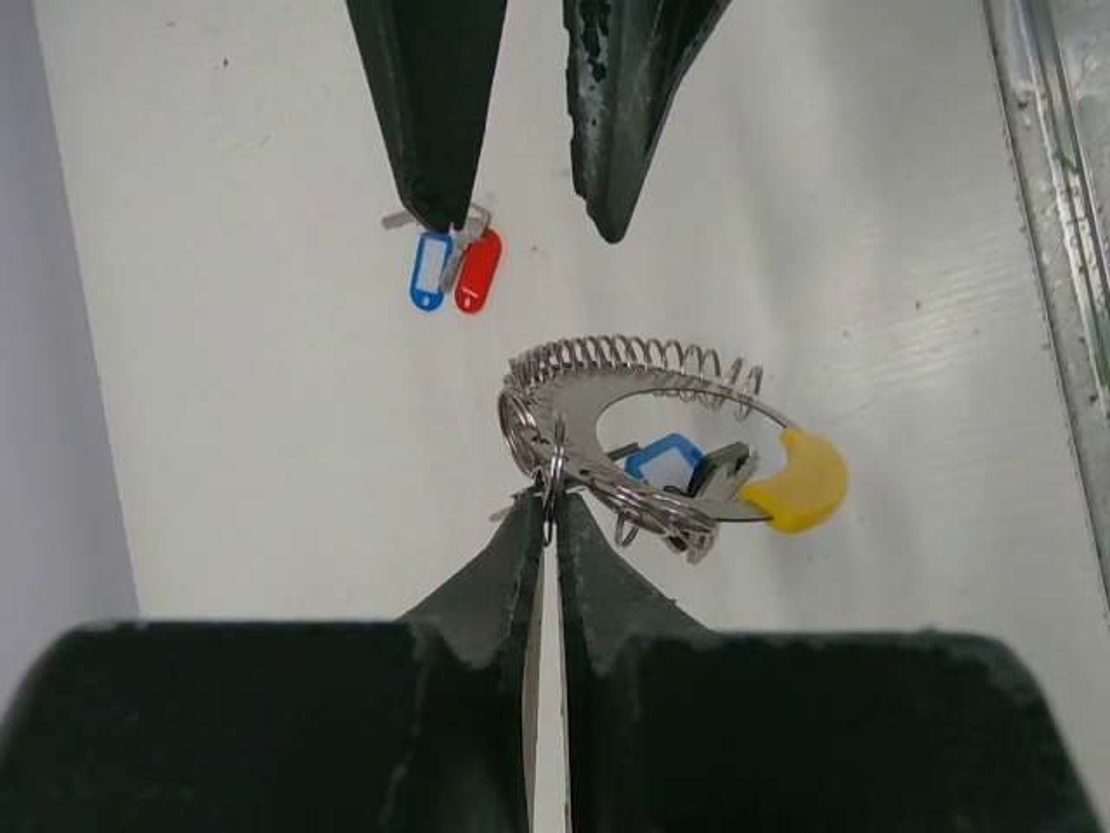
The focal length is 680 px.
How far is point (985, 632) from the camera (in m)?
0.270
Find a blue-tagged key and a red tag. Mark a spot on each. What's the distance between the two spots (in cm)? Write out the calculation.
Blue-tagged key: pixel (434, 250), depth: about 39.7 cm
Red tag: pixel (479, 264), depth: about 38.2 cm
Difference across the image: about 3.0 cm
Depth difference = 39.7 - 38.2 = 1.5 cm
Distance = sqrt(difference across the image^2 + depth difference^2) = sqrt(3.0^2 + 1.5^2) = 3.4 cm
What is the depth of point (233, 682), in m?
0.032
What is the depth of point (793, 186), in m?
0.294
